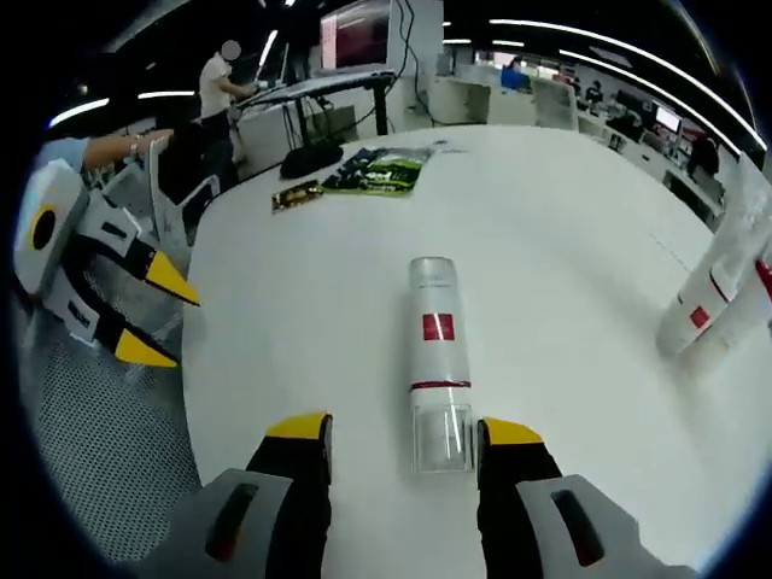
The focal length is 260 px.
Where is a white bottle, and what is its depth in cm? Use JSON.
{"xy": [440, 385], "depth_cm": 10.5}
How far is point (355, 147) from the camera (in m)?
0.36
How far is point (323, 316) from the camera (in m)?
0.16
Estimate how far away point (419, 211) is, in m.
0.23
